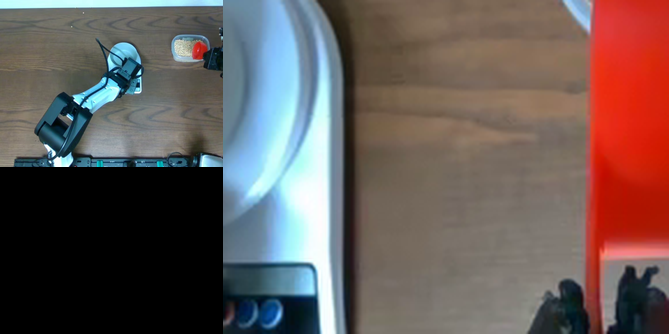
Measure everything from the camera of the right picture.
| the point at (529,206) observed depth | 35.4 cm |
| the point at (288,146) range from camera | 37.6 cm |
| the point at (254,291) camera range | 39.7 cm |
